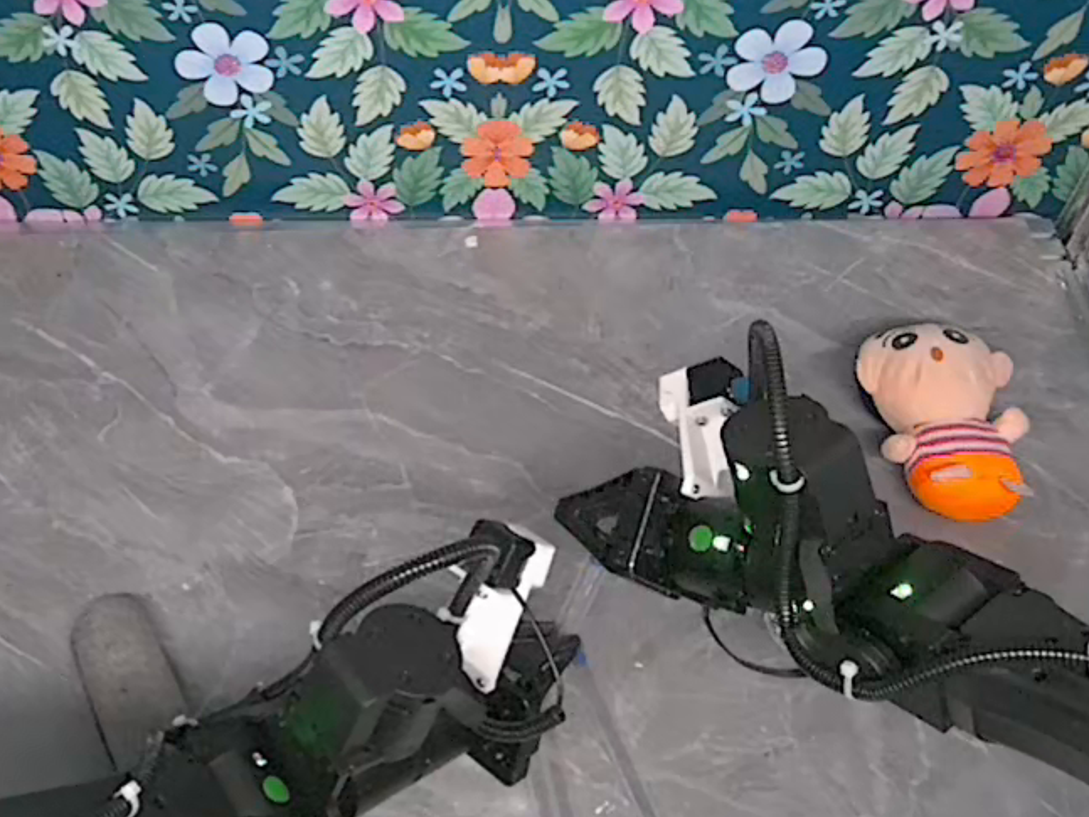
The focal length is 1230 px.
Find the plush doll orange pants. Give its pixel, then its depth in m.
(958, 484), 0.975 m
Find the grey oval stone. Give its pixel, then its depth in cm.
(125, 664), 91.0 cm
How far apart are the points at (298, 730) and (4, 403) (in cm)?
57.8
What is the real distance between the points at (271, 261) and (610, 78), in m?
0.365
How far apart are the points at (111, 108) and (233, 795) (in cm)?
73.4
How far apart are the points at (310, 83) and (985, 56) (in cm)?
61.3
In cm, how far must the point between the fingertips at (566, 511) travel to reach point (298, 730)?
25.6
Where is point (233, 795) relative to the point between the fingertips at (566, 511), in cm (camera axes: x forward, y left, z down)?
-21.8, 18.6, 10.9
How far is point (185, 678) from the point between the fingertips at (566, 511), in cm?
33.0
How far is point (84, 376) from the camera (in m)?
1.121
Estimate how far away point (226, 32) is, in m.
1.095
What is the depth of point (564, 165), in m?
1.218
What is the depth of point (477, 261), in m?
1.204
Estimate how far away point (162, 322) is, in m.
1.161
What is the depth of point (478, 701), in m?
0.701
